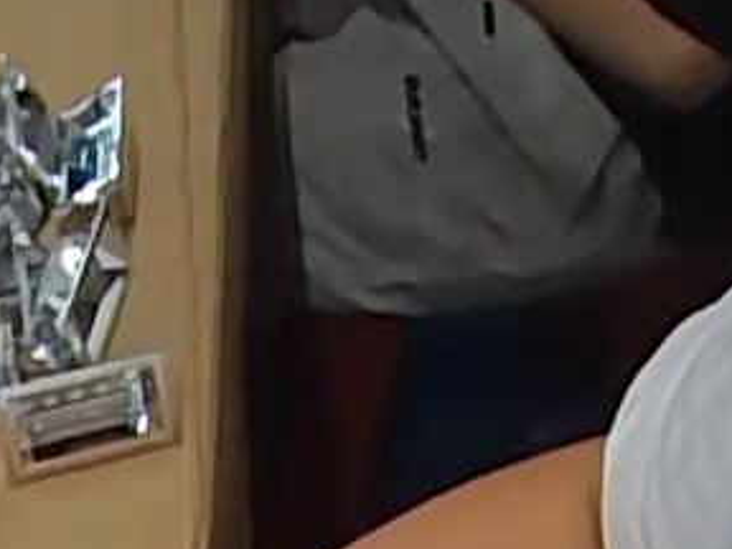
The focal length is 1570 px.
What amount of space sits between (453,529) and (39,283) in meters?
0.208

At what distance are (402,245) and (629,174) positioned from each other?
139 millimetres

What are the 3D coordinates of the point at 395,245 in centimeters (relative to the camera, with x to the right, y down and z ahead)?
(1.7, -1.8, 97.0)

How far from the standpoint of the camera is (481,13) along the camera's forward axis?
1003 millimetres

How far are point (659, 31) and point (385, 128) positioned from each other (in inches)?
10.57

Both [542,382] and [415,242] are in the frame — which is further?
[542,382]

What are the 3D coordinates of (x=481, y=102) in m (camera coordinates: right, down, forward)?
(0.070, -0.105, 0.989)

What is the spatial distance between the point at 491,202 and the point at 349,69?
0.406 feet

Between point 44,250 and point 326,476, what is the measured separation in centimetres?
61.6

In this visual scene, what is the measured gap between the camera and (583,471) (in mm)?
513

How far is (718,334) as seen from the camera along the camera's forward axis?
1.568ft

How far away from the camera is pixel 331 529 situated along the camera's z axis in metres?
1.231

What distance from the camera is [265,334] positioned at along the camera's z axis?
1085mm

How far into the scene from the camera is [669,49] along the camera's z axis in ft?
2.420

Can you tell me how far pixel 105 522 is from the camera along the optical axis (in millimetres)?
541

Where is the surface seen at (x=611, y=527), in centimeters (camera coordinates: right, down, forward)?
(7.4, 7.6, 48.0)

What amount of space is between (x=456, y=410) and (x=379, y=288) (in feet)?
0.872

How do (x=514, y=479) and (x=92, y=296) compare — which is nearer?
(x=514, y=479)

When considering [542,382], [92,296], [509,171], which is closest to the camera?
[92,296]

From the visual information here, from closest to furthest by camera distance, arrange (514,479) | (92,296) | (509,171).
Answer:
(514,479) → (92,296) → (509,171)

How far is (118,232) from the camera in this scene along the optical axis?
61.8 cm

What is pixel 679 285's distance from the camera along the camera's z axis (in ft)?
4.145

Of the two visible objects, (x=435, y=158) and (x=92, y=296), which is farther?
(x=435, y=158)
